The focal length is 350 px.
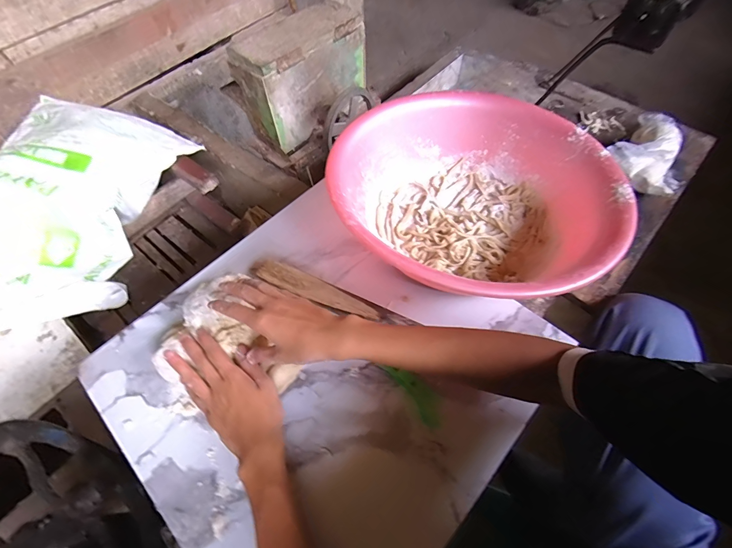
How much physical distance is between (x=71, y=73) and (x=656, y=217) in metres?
1.647

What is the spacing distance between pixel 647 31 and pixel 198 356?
75.4 centimetres

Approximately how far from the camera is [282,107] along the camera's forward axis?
0.865 meters

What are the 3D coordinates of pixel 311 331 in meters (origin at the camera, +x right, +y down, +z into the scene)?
(-0.060, 0.063, 0.379)

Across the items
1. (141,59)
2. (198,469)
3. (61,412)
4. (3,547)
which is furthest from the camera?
(141,59)

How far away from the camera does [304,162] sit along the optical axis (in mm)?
972

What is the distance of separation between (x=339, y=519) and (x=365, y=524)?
2.8cm

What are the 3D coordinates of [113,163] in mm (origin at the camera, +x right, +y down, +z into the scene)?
(-589, -258, 806)

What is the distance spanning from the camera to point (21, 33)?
994 millimetres

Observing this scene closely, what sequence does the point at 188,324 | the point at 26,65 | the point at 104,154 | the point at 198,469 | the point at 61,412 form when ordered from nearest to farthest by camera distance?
the point at 198,469 < the point at 188,324 < the point at 61,412 < the point at 104,154 < the point at 26,65

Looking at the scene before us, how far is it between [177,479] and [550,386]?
428 millimetres

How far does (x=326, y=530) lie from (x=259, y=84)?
0.859 meters

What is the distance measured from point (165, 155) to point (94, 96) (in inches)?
23.26

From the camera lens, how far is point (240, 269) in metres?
0.562

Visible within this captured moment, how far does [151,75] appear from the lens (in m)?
1.302

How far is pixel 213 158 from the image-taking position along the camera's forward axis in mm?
1056

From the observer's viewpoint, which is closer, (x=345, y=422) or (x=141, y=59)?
(x=345, y=422)

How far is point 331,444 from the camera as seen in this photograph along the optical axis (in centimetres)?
41.6

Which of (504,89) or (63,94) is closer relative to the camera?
(504,89)

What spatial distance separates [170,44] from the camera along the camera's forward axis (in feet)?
4.320

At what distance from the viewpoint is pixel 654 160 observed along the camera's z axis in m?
0.601

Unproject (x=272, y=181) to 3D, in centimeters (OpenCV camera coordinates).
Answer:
(-26.4, -26.1, 97.7)

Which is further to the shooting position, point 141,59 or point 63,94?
point 141,59
